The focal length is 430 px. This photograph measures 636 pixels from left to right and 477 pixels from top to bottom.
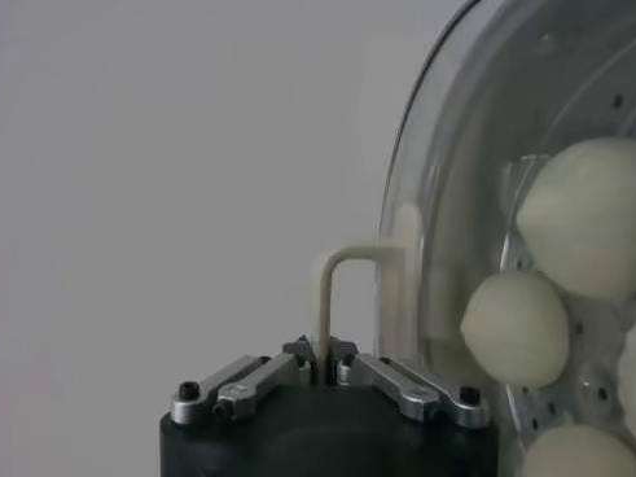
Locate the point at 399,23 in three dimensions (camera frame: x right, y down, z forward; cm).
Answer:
(9.2, -24.2, 48.5)

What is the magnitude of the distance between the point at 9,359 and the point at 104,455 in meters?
0.160

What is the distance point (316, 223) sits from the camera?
0.500 m

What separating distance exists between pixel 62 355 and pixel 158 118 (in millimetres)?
300

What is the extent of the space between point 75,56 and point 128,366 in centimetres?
36.0

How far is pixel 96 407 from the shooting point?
0.487 meters

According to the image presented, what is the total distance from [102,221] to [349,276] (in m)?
0.295

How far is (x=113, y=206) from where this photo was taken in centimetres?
48.5

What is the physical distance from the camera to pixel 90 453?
1.592 feet

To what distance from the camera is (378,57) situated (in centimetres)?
48.4

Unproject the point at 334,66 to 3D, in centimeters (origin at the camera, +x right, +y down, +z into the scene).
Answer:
(1.9, -19.2, 47.9)

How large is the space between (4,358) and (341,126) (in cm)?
48.1

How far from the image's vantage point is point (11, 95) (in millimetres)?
478

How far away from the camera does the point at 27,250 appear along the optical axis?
19.18 inches

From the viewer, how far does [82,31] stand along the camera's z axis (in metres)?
0.467

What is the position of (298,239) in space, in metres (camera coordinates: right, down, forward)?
(-0.023, 0.001, 0.500)

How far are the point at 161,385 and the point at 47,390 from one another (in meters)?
0.137

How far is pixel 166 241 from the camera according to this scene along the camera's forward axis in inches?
19.22
